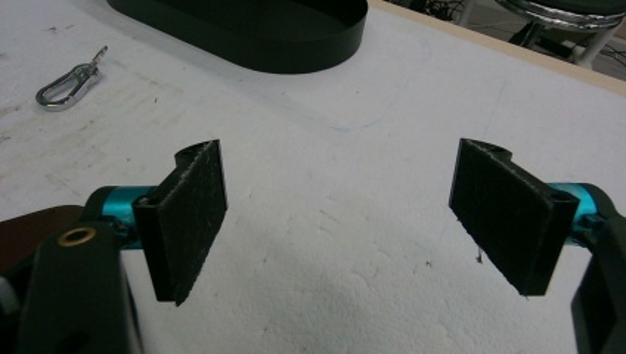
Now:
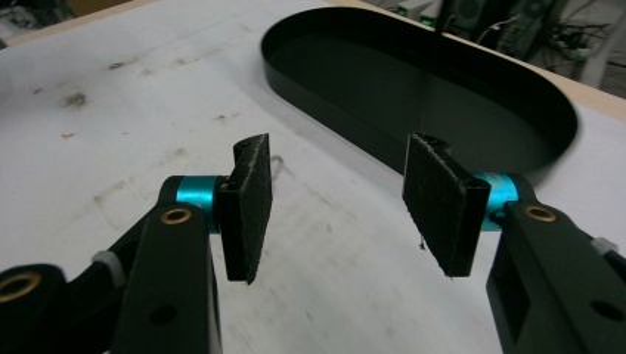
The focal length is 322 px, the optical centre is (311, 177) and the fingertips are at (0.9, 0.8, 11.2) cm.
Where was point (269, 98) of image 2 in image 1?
[109, 13]
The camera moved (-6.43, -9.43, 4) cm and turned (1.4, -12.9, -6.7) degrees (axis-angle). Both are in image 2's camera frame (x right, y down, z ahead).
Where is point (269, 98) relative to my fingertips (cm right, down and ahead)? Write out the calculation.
Same point in image 1: (109, 13)
Lens distortion: small
Without the rotation = (109, 13) rotated by (-1.4, 12.9, 6.7) degrees = (217, 22)
Disparity in y = 22 - 98 = -76 px
Pixels from centre = 22 - 177 = -155 px
Depth = (focal length * move down - pixels from centre * move ahead) / disparity = (322 * (-9.43) - (-155) * 4) / (-76) = (-3036.46 - (-620)) / (-76) = -2416.46 / (-76) = 31.8 cm
Right of the camera = (x - centre x) * depth / focal length = (269 - 311) * 31.8 / 322 = -4.1 cm
Down from the camera = (y - centre y) * depth / focal length = (98 - 177) * 31.8 / 322 = -7.8 cm
From the fingertips = (right, down, depth) - fingertips = (-4.1, -7.8, 31.8) - (0.9, 0.8, 11.2) = (-5.0, -8.6, 20.6) cm
Would the fingertips close on that exact spot? no
